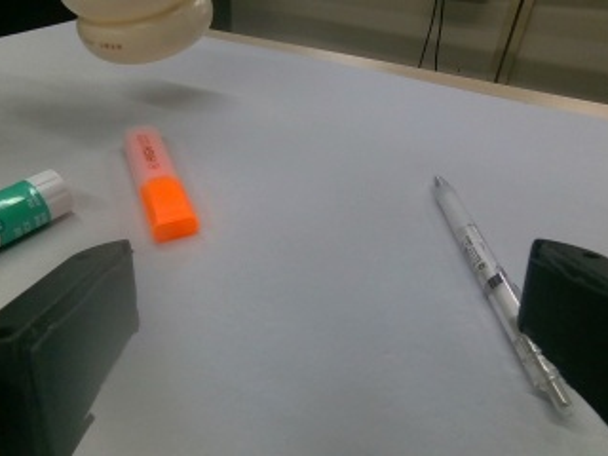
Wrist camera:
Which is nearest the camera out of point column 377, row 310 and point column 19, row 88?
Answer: Looking at point column 377, row 310 and point column 19, row 88, what sits nearer the lens is point column 377, row 310.
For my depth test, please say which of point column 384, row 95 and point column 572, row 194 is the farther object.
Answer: Of point column 384, row 95 and point column 572, row 194, the one farther from the camera is point column 384, row 95.
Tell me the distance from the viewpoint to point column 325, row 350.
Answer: Measured from the camera, point column 325, row 350 is 0.164m away.
